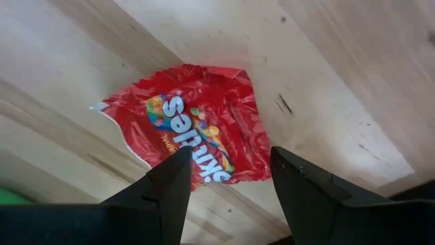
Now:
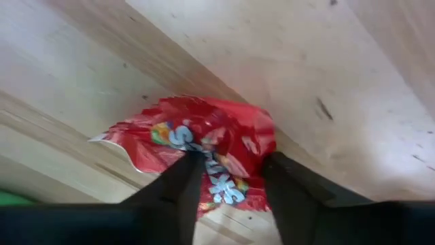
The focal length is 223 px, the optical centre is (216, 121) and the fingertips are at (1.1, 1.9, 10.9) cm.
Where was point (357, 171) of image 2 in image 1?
[321, 158]
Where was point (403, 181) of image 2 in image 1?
[357, 169]
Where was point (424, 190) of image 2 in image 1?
[374, 177]
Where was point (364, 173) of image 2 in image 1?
[327, 160]
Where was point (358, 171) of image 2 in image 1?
[322, 158]
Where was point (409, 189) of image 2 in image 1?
[363, 177]
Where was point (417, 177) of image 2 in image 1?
[367, 166]
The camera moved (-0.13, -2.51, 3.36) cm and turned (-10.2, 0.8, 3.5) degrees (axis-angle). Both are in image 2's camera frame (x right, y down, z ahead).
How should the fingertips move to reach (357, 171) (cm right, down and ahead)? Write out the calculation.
Same point in image 1: (321, 158)
Lens distortion: small
Without the rotation = (321, 158) rotated by (10.2, -0.8, -3.5) degrees = (317, 112)
Disparity in y = 112 - 171 = -59 px
Pixels from centre = 112 - 121 = -9 px
Depth = (focal length · move down - pixels from centre · move ahead) / disparity = (223 · (-2.51) - (-9) · 3.36) / (-59) = (-559.73 - (-30.24)) / (-59) = -529.49 / (-59) = 9.0 cm
Right of the camera = (x - centre x) · depth / focal length = (357 - 216) · 9.0 / 223 = 5.7 cm
Down from the camera = (y - centre y) · depth / focal length = (171 - 121) · 9.0 / 223 = 2.0 cm
From the fingertips = (right, down, depth) - fingertips = (5.7, 2.0, 9.0) - (1.1, 1.9, 10.9) = (4.6, 0.1, -1.9) cm
Between the fingers? maybe
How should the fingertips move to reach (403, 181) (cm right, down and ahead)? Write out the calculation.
Same point in image 1: (357, 169)
Lens distortion: small
Without the rotation = (357, 169) rotated by (10.2, -0.8, -3.5) degrees = (352, 120)
Disparity in y = 120 - 181 = -61 px
Pixels from centre = 120 - 121 = -1 px
Depth = (focal length · move down - pixels from centre · move ahead) / disparity = (223 · (-2.51) - (-1) · 3.36) / (-61) = (-559.73 - (-3.36)) / (-61) = -556.37 / (-61) = 9.1 cm
Right of the camera = (x - centre x) · depth / focal length = (403 - 216) · 9.1 / 223 = 7.6 cm
Down from the camera = (y - centre y) · depth / focal length = (181 - 121) · 9.1 / 223 = 2.4 cm
From the fingertips = (right, down, depth) - fingertips = (7.6, 2.4, 9.1) - (1.1, 1.9, 10.9) = (6.5, 0.5, -1.8) cm
Between the fingers? no
